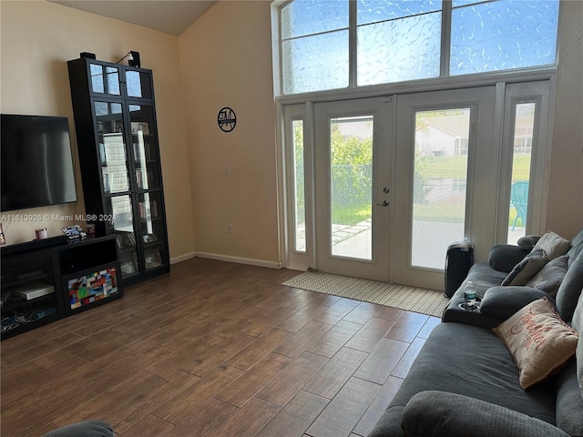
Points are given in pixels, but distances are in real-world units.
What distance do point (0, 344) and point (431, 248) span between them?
3.81m

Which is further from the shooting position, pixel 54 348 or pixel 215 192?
pixel 215 192

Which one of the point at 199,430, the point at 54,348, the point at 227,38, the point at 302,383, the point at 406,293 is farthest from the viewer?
the point at 227,38

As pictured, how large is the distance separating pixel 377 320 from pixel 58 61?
150 inches

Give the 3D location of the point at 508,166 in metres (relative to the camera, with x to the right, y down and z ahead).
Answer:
(1.90, -0.46, 3.48)

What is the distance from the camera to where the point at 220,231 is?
17.2 feet

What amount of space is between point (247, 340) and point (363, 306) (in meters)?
1.14

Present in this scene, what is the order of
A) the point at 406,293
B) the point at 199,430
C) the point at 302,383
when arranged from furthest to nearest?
the point at 406,293
the point at 302,383
the point at 199,430

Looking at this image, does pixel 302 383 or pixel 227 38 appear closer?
pixel 302 383

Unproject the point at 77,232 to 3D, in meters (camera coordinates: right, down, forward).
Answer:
(-2.01, 0.13, 3.75)

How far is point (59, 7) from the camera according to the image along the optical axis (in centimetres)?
381

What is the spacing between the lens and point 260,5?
4398 millimetres

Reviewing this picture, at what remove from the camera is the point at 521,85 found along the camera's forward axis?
3.32 meters

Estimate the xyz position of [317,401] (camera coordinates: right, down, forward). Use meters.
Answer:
(0.15, 1.05, 2.29)

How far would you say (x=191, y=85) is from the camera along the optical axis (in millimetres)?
5074

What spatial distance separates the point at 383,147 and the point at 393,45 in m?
0.98

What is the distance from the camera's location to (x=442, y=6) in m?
3.57

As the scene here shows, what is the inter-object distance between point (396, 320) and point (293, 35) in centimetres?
320

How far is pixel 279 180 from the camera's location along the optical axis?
466 centimetres

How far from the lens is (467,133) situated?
361cm

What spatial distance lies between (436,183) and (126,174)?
3.20 meters

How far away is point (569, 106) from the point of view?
3121 millimetres

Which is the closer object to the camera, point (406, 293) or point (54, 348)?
point (54, 348)
